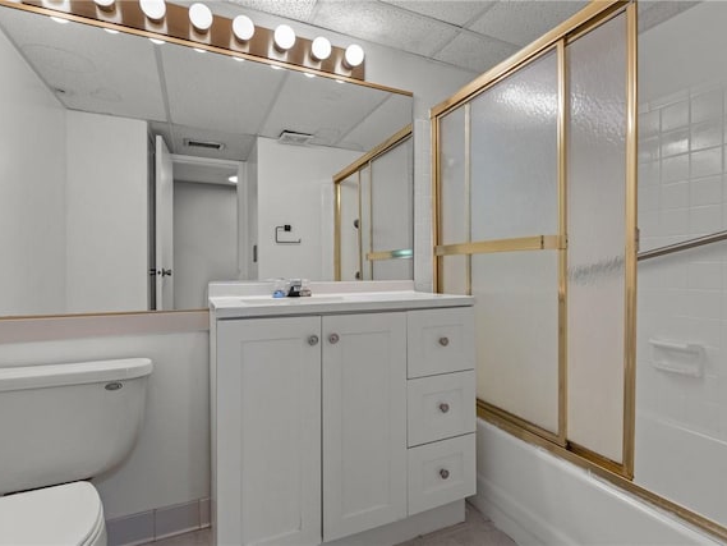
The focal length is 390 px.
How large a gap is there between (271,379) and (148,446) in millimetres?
655

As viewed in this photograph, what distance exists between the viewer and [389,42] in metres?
1.82

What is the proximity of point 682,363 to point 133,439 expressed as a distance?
7.08ft

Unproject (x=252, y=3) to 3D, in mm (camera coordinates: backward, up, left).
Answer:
(-1547, 1062, 436)

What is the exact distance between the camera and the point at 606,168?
121 cm

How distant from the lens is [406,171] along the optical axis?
75.5 inches

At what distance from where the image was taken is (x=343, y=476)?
1.21 meters

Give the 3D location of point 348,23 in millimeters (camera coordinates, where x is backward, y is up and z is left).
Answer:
(-1683, 1073, 64)

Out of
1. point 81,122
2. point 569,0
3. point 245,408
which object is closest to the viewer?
point 245,408

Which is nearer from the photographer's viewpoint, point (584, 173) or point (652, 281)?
point (584, 173)

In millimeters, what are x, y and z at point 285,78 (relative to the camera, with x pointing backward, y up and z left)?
(-1618, 801, 320)

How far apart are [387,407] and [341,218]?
2.79 feet

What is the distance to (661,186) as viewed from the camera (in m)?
1.75

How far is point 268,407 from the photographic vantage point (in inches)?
44.4

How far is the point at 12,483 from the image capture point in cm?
112

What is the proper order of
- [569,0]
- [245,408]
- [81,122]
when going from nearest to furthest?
[245,408] → [81,122] → [569,0]

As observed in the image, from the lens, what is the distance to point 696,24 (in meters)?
1.61

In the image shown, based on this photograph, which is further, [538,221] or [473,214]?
[473,214]

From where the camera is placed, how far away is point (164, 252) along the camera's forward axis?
146 cm

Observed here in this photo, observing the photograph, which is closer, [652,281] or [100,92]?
[100,92]

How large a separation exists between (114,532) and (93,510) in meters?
0.58

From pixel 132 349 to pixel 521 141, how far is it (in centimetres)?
163

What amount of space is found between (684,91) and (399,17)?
4.21 ft
